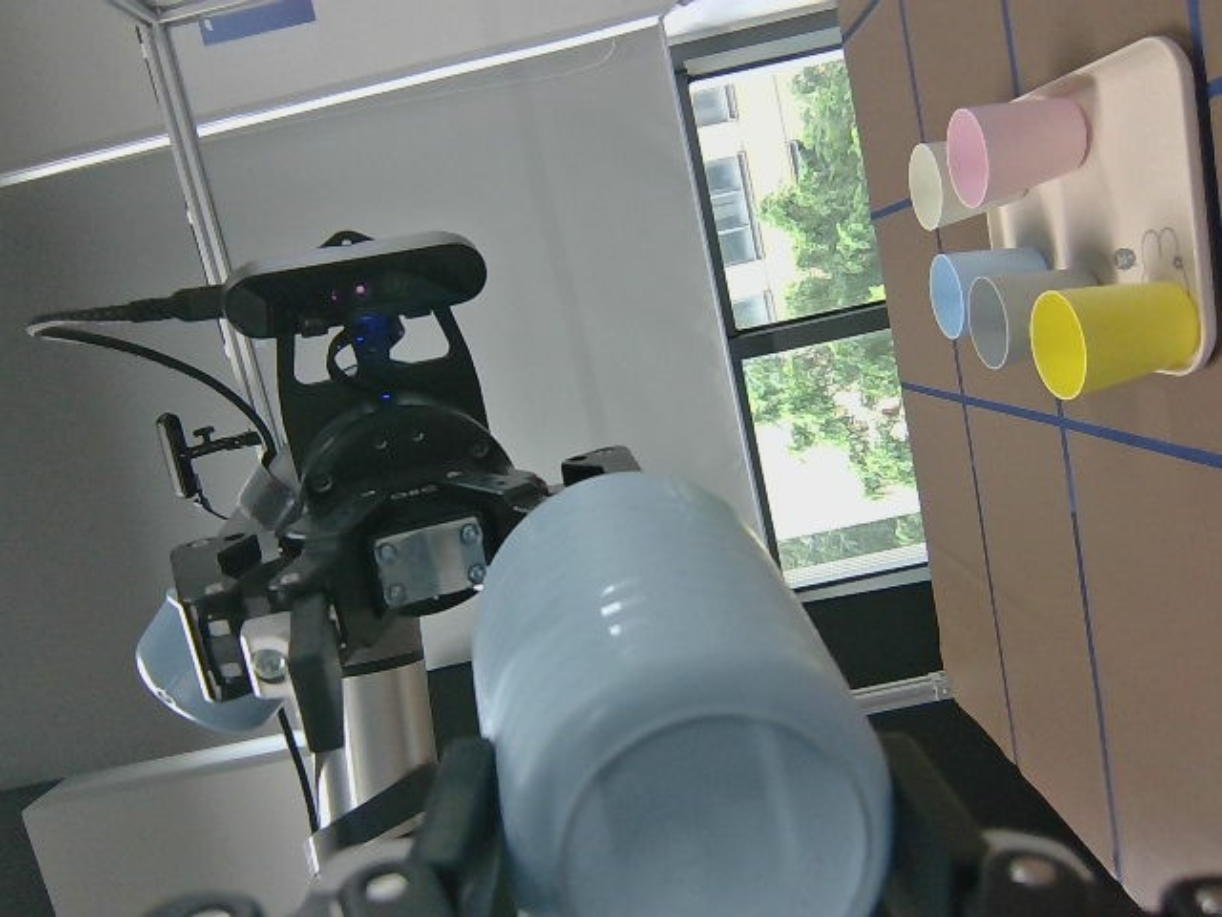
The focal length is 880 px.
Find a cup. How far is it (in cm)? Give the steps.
Position in the image: (1117, 333)
Opposite edges: (1111, 284), (1120, 383)
Apparent size = √((1120 − 1111)² + (383 − 284)²) = 99 px
Actual size ≈ 6.7 cm
Depth = focal length × actual size / apparent size = 880 × 6.7 / 99 = 59.6 cm
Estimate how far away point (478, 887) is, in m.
0.12
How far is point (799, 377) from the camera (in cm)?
254.7
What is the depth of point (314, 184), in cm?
228.2
